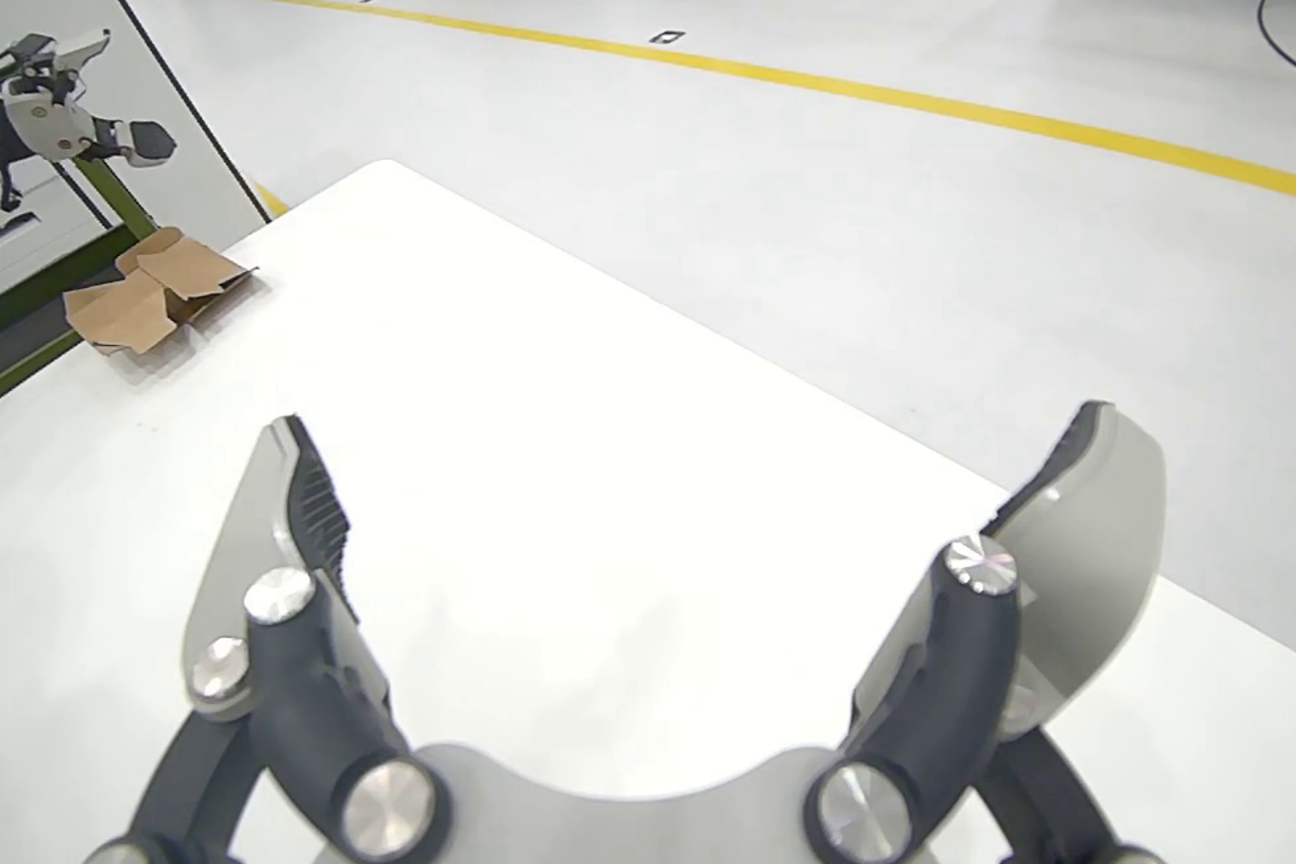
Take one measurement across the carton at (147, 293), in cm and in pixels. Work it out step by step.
Real size ≈ 13.1 cm
Opposite edges: (84, 338), (210, 249)
Size in pixels = √((210 − 84)² + (338 − 249)²) = 154 px
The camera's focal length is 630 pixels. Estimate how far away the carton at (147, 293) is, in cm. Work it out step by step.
Depth = focal length × real size ÷ size in pixels = 630 × 13.1 ÷ 154 = 53.6 cm
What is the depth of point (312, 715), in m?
0.065
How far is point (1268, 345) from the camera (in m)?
1.061
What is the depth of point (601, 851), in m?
0.055
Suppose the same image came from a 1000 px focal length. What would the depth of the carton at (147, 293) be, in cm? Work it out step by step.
Depth = focal length × real size ÷ size in pixels = 1000 × 13.1 ÷ 154 = 85.1 cm
